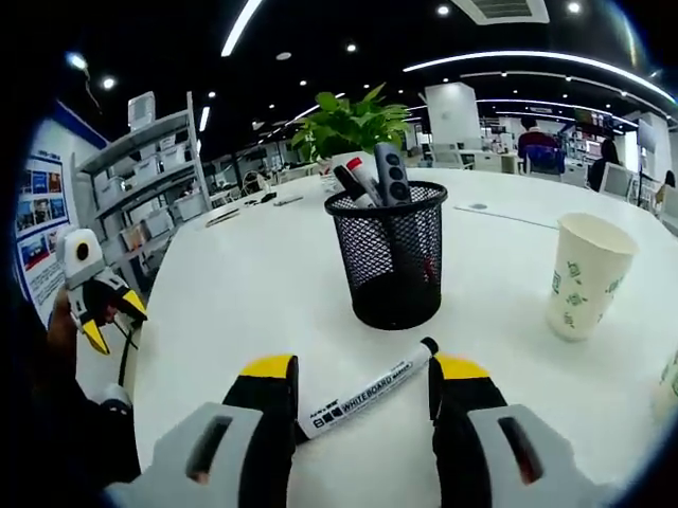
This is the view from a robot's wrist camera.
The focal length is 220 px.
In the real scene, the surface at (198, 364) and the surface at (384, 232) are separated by 201 mm, point to point.
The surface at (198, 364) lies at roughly 151 mm from the camera.
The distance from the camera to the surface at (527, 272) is 192 mm.
